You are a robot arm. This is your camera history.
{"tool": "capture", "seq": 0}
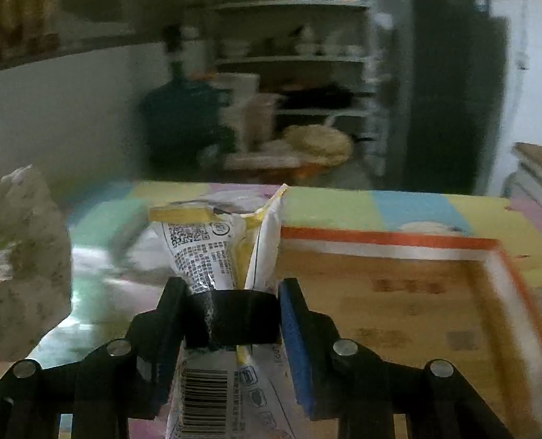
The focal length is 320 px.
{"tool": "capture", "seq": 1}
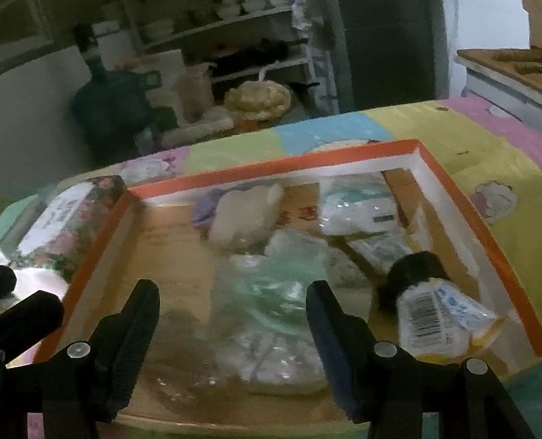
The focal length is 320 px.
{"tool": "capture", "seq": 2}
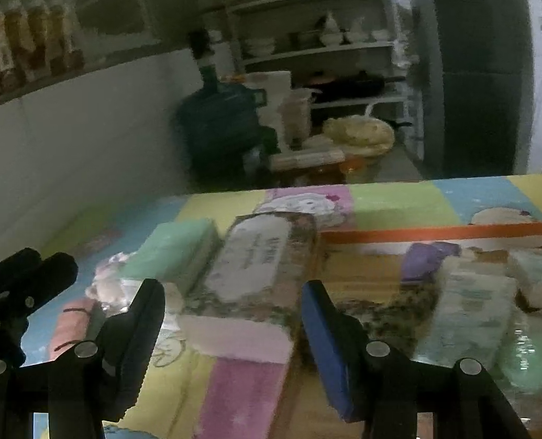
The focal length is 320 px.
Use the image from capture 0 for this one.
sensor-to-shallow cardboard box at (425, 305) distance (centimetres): 27
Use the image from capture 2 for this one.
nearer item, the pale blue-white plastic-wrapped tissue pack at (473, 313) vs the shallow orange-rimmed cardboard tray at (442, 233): pale blue-white plastic-wrapped tissue pack
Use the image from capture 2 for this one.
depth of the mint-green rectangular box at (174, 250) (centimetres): 27
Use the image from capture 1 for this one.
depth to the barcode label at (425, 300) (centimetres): 15
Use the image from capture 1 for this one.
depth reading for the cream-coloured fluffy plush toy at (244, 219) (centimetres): 22
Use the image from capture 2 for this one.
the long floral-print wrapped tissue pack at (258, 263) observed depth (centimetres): 25
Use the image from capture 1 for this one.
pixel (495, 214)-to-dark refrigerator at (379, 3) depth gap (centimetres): 122
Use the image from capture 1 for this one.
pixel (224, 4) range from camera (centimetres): 157
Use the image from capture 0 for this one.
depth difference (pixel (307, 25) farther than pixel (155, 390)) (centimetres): 162
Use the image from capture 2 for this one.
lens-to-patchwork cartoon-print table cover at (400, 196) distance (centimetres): 41
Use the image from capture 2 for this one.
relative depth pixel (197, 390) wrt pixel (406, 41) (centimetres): -133
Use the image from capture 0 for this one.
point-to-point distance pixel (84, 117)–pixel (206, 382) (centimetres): 80
